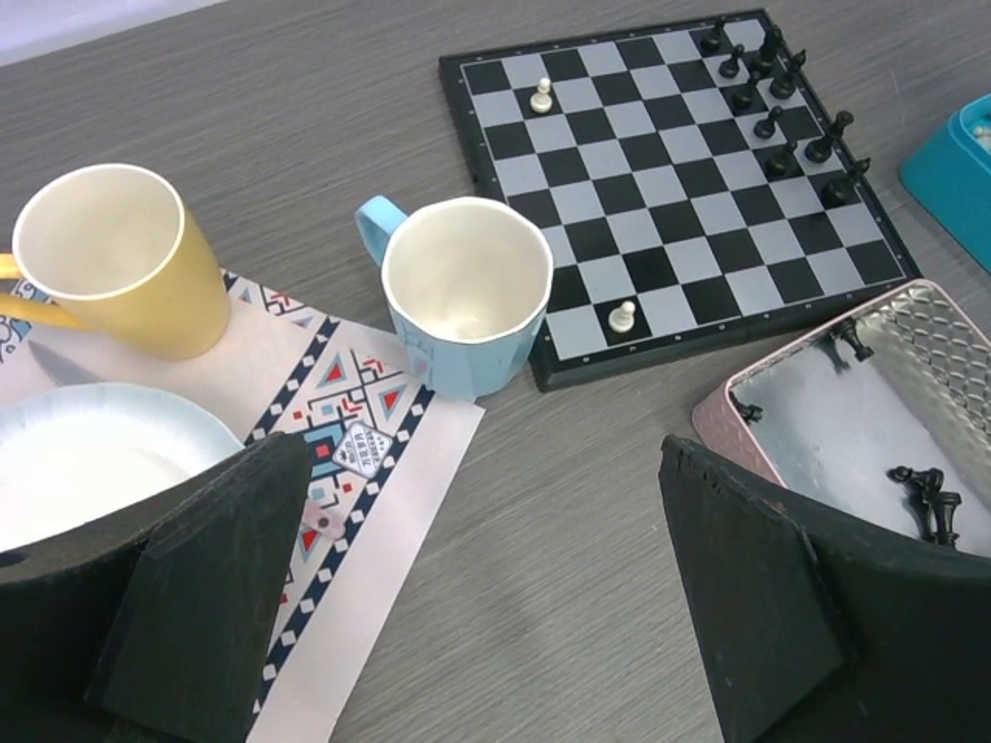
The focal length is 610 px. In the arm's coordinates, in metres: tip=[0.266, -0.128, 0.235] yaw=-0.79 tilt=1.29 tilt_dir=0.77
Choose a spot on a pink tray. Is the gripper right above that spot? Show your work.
Pink tray: at (745, 449)
Going straight down, the gripper lands at: (472, 558)
Offset right in the image ~ 0.153 m
Offset up in the image ~ 0.054 m
Image right, in the arm's axes = (cos(yaw), sin(yaw)) = (cos(-0.79), sin(-0.79)) = (0.704, -0.710)
Image up, in the arm's axes = (-sin(yaw), cos(yaw)) = (0.710, 0.704)
Move = offset right * image right + offset up * image up = 0.153 * (0.704, -0.710) + 0.054 * (0.710, 0.704) = (0.146, -0.071) m
New position = tip + move = (0.266, -0.128) + (0.146, -0.071) = (0.412, -0.199) m
Length of the move = sqrt(0.146**2 + (-0.071)**2) = 0.162 m
Lined up (within 0.02 m)? 0.162 >= 0.02, so no
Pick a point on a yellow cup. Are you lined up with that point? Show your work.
Yellow cup: at (115, 256)
Going straight down, the gripper lands at: (472, 558)
Offset right in the image ~ -0.211 m
Offset up in the image ~ 0.162 m
Image right, in the arm's axes = (cos(yaw), sin(yaw)) = (cos(-0.79), sin(-0.79)) = (0.704, -0.710)
Image up, in the arm's axes = (-sin(yaw), cos(yaw)) = (0.710, 0.704)
Move = offset right * image right + offset up * image up = -0.211 * (0.704, -0.710) + 0.162 * (0.710, 0.704) = (-0.034, 0.264) m
New position = tip + move = (0.266, -0.128) + (-0.034, 0.264) = (0.232, 0.136) m
Length of the move = sqrt((-0.034)**2 + 0.264**2) = 0.266 m
Lined up (within 0.02 m)? 0.266 >= 0.02, so no
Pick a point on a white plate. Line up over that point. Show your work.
White plate: at (93, 465)
Going straight down, the gripper lands at: (472, 558)
Offset right in the image ~ -0.214 m
Offset up in the image ~ 0.047 m
Image right, in the arm's axes = (cos(yaw), sin(yaw)) = (cos(-0.79), sin(-0.79)) = (0.704, -0.710)
Image up, in the arm's axes = (-sin(yaw), cos(yaw)) = (0.710, 0.704)
Move = offset right * image right + offset up * image up = -0.214 * (0.704, -0.710) + 0.047 * (0.710, 0.704) = (-0.117, 0.185) m
New position = tip + move = (0.266, -0.128) + (-0.117, 0.185) = (0.149, 0.057) m
Length of the move = sqrt((-0.117)**2 + 0.185**2) = 0.219 m
Lined up before the move (within 0.02 m)? 0.219 >= 0.02, so no
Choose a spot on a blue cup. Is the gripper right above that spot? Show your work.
Blue cup: at (465, 294)
Going straight down, the gripper lands at: (472, 558)
Offset right in the image ~ -0.006 m
Offset up in the image ~ 0.153 m
Image right, in the arm's axes = (cos(yaw), sin(yaw)) = (cos(-0.79), sin(-0.79)) = (0.704, -0.710)
Image up, in the arm's axes = (-sin(yaw), cos(yaw)) = (0.710, 0.704)
Move = offset right * image right + offset up * image up = -0.006 * (0.704, -0.710) + 0.153 * (0.710, 0.704) = (0.104, 0.112) m
New position = tip + move = (0.266, -0.128) + (0.104, 0.112) = (0.370, -0.016) m
Length of the move = sqrt(0.104**2 + 0.112**2) = 0.153 m
Lined up (within 0.02 m)? 0.153 >= 0.02, so no
